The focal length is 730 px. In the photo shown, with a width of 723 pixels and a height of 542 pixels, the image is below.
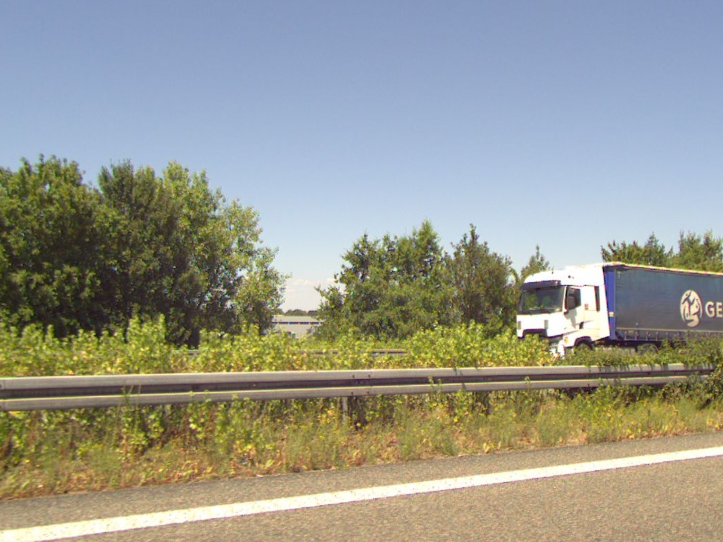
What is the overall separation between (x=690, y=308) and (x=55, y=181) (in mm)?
27140

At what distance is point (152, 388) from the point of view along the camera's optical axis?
741cm

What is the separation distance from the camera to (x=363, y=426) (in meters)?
8.25

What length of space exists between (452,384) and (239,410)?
2.84 meters

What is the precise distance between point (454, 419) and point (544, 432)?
1284 mm

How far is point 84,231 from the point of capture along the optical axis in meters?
28.6

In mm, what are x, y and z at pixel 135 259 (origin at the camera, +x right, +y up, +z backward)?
(-9157, 439, -29517)

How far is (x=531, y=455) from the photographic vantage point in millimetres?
7278

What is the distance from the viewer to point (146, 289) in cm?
3036

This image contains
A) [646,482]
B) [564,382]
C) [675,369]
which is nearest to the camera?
[646,482]

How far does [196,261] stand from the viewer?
35.2m

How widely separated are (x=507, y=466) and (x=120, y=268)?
25357 mm

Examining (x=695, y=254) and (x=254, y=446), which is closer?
(x=254, y=446)

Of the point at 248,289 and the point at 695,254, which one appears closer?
the point at 248,289

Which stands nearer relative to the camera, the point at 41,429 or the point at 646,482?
the point at 646,482

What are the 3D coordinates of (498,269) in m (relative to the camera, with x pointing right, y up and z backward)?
(7.68, 0.05, -41.10)

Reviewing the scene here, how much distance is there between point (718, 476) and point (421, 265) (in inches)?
1352

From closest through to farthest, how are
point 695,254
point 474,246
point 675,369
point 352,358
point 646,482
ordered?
point 646,482 < point 352,358 < point 675,369 < point 474,246 < point 695,254

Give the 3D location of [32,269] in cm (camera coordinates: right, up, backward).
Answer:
(-1204, 5, -2661)

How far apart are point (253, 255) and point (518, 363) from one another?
26.2 meters

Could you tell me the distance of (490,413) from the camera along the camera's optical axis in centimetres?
881

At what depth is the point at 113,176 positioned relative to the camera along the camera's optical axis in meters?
30.4

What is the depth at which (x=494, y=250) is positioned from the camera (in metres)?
42.2
